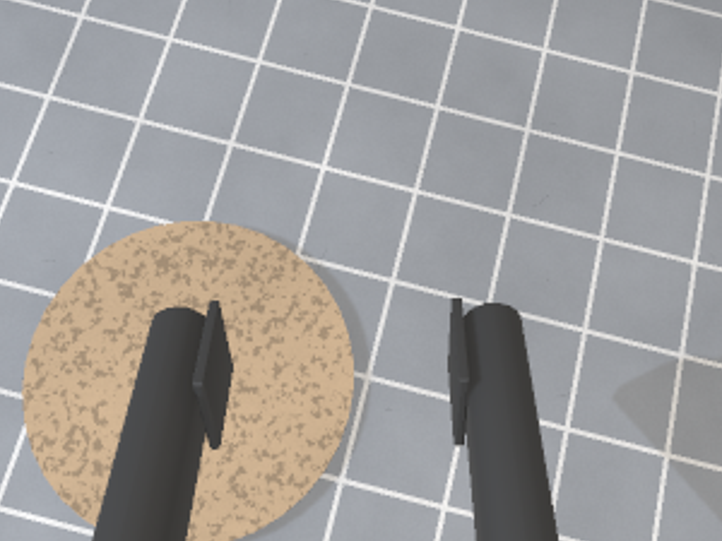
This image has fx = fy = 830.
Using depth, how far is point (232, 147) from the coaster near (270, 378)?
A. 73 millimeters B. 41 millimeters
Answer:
A
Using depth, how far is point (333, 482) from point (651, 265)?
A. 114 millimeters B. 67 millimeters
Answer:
A
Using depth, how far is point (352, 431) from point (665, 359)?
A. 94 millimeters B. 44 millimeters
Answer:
A
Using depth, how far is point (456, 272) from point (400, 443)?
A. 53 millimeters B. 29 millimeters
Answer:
A
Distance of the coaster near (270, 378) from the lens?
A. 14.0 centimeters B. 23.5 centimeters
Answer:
B
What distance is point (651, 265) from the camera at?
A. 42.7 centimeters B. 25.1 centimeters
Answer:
B
